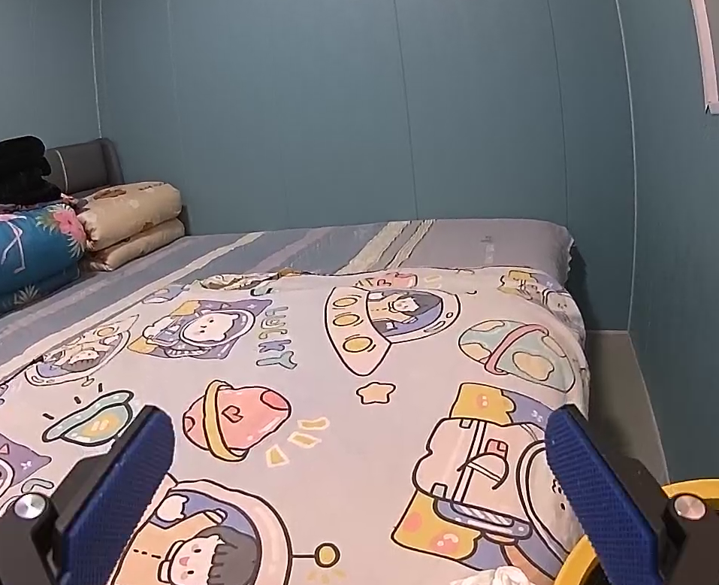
### what depth is point (561, 115) at
approximately 58.1 inches

### Find a bed. Give the pixel, then the depth in inches. Don't guess: give "null" if it isn't shown.
(288, 390), 24.7 inches

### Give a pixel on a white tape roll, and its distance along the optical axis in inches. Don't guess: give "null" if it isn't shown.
null

### camera to point (285, 262) distance pls
approximately 58.1 inches

